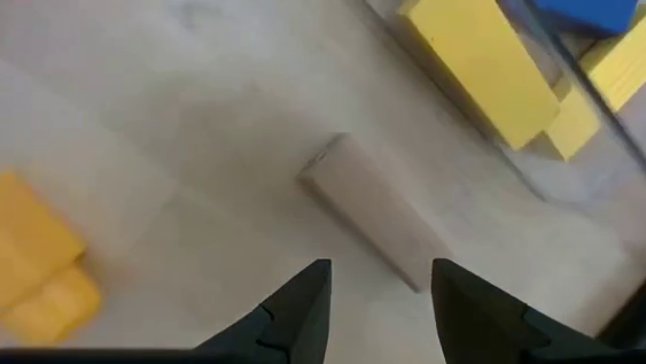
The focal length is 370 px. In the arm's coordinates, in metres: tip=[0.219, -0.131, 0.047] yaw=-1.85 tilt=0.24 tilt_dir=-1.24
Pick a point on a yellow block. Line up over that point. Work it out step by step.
Yellow block: at (24, 270)
Spot straight below the gripper: (344, 221)
Offset right in the picture ≈ -0.110 m
Offset up in the picture ≈ -0.004 m
Picture right, in the arm's axes = (cos(yaw), sin(yaw)) = (cos(-1.85), sin(-1.85)) = (-0.276, -0.961)
Picture up, in the arm's axes = (-sin(yaw), cos(yaw)) = (0.961, -0.276)
Move = offset right × picture right + offset up × picture up = -0.110 × (-0.276, -0.961) + (-0.004) × (0.961, -0.276) = (0.027, 0.107) m
Target = tip + move = (0.219, -0.131) + (0.027, 0.107) = (0.246, -0.024) m
Distance to move = √(0.027² + 0.107²) = 0.110 m
Lined up before the move (within 0.02 m)? 0.110 ≥ 0.02, so no
